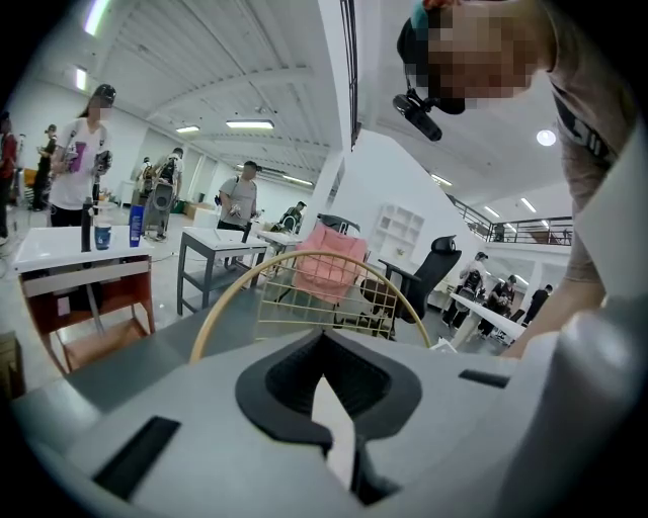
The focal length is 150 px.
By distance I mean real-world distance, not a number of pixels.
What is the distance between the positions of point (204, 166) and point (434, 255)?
6.913m

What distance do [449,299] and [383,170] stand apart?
11.744ft

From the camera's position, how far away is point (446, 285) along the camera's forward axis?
284.2 cm

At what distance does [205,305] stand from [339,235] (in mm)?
1514

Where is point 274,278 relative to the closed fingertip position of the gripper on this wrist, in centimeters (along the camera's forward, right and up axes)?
(184.6, -63.5, -28.6)

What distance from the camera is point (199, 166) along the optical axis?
412.3 cm

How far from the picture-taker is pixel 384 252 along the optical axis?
3330 millimetres

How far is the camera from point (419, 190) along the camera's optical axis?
3.128m

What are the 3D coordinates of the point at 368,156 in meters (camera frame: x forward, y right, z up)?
(3.304, 1.148, 2.422)

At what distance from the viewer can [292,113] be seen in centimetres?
214.6

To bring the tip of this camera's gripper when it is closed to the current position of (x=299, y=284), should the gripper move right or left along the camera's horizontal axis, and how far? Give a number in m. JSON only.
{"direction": "left", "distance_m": 0.212}

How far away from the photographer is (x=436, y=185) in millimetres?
3048

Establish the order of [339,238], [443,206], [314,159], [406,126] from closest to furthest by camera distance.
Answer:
[339,238]
[443,206]
[314,159]
[406,126]

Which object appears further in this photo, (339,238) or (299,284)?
(339,238)

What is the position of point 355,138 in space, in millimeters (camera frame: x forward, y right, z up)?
(3545, 941, 3200)

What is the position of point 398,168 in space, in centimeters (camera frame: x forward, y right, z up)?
(318.8, 187.0, 208.3)

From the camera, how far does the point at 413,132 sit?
15.213ft

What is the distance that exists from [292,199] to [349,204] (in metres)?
2.681

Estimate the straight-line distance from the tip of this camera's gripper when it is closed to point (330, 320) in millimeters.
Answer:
1435

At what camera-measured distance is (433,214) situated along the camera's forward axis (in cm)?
309.4

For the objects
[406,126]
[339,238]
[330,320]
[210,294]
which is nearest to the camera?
[210,294]

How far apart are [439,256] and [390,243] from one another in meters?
2.206

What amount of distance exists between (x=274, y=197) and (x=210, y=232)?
15.801 feet

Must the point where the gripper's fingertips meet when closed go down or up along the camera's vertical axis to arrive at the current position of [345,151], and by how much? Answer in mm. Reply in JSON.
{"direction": "up", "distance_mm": 2164}

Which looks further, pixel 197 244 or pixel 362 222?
pixel 362 222

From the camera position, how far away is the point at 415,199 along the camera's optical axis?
315.6 centimetres
